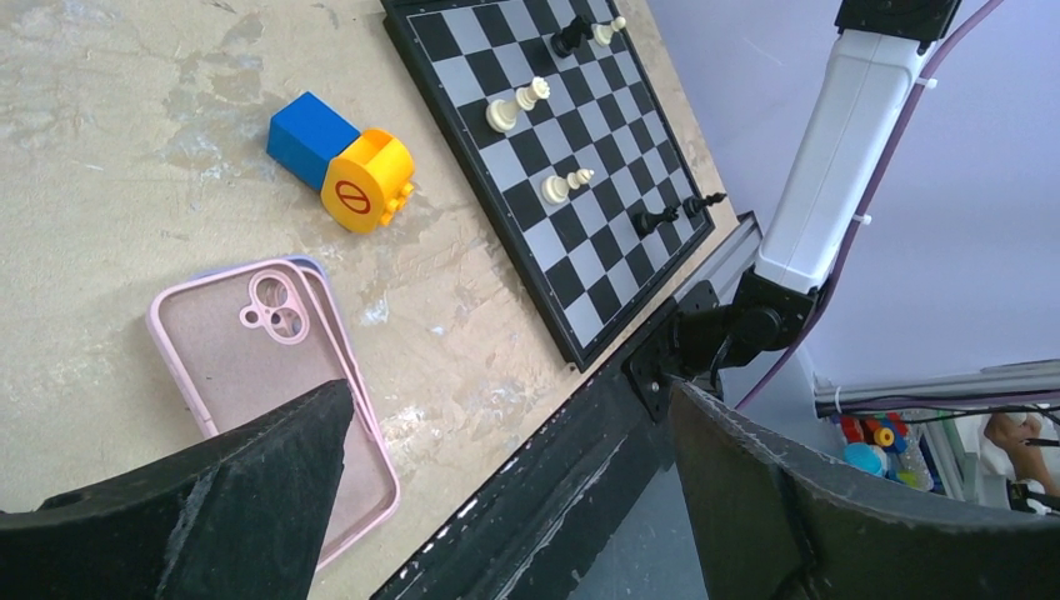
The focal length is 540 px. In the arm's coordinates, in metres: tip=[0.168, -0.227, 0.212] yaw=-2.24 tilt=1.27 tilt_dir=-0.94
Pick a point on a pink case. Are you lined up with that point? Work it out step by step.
Pink case: pixel (248, 361)
Going straight down, the gripper lands at: (275, 437)
Offset right in the image ~ -0.024 m
Offset up in the image ~ 0.036 m
Image right, in the arm's axes = (cos(yaw), sin(yaw)) = (cos(-2.24), sin(-2.24)) = (-0.620, -0.784)
Image up, in the arm's axes = (-sin(yaw), cos(yaw)) = (0.784, -0.620)
Move = offset right * image right + offset up * image up = -0.024 * (-0.620, -0.784) + 0.036 * (0.784, -0.620) = (0.043, -0.004) m
Target = tip + move = (0.168, -0.227) + (0.043, -0.004) = (0.211, -0.231) m
Distance to move = sqrt(0.043**2 + (-0.004)**2) = 0.043 m
Lined up (within 0.02 m)? 0.043 >= 0.02, so no
